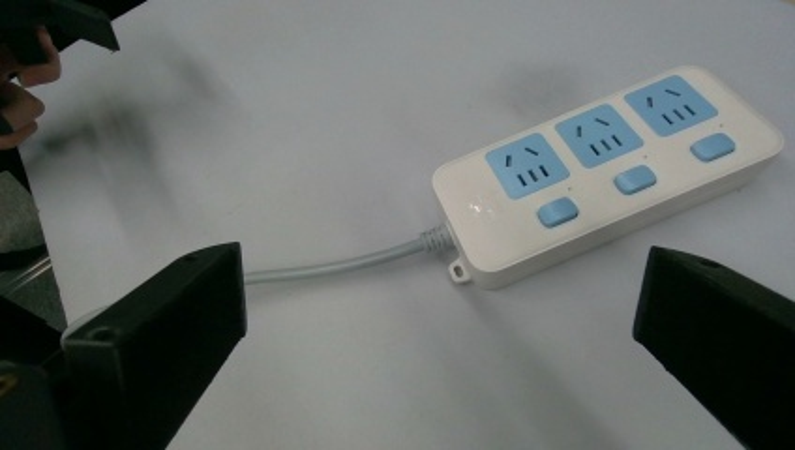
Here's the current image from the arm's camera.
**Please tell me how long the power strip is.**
Approx. 16.5 cm.

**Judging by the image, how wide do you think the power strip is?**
Approx. 7.5 cm.

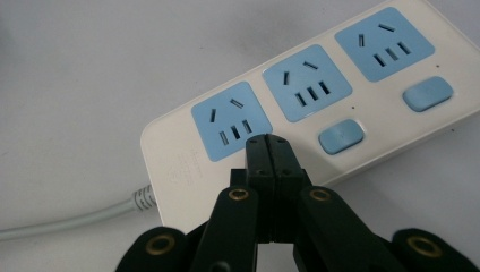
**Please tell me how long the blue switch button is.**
Approx. 1.9 cm.

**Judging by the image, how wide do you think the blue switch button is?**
Approx. 1.1 cm.

